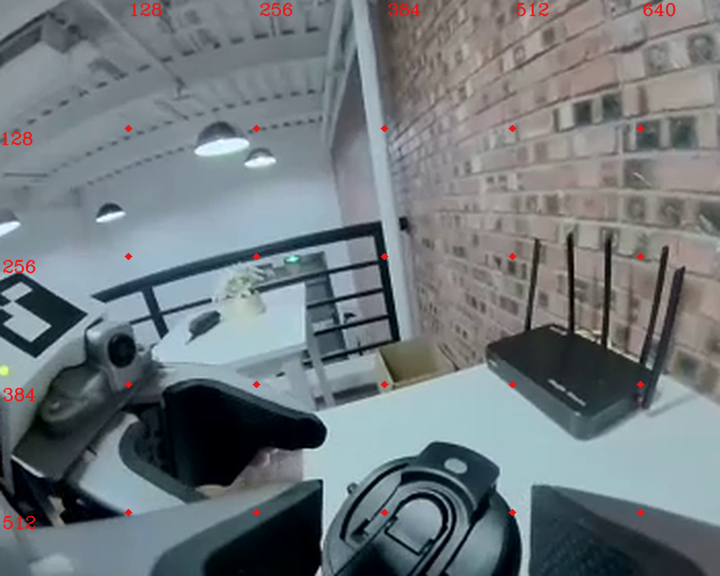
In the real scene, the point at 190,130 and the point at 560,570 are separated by 470.0 centimetres, point to point.
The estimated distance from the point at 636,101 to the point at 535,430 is 54.2 centimetres.
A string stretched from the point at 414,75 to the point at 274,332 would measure 117.2 centimetres.
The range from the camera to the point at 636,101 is 33.8 centimetres.
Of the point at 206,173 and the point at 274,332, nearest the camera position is the point at 274,332.
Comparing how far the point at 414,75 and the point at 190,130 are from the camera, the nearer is the point at 414,75.
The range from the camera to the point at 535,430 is 33.7 centimetres.
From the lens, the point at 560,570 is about 4.9 centimetres away.
